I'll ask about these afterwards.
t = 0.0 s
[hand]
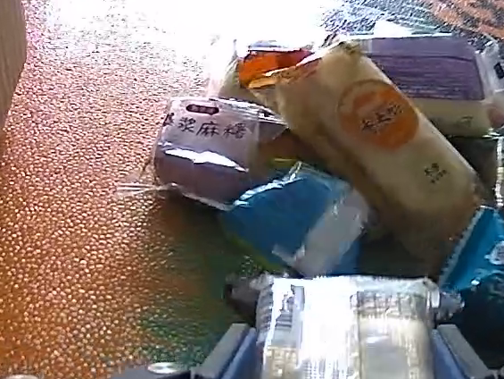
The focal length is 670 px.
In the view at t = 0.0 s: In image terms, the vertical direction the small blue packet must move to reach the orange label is up.
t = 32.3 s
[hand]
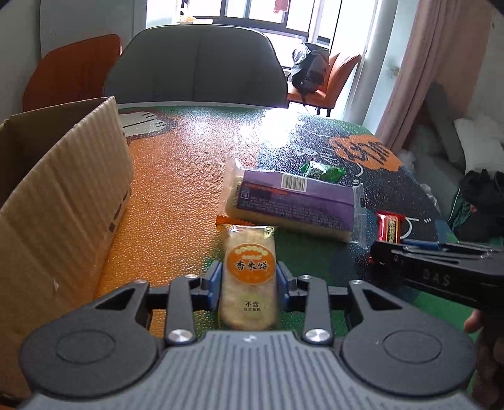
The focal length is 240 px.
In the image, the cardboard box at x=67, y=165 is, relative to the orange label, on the left.
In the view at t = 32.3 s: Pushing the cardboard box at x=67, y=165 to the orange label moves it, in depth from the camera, farther
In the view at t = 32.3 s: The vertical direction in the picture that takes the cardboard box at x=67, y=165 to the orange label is down.
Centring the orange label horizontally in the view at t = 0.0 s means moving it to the left.
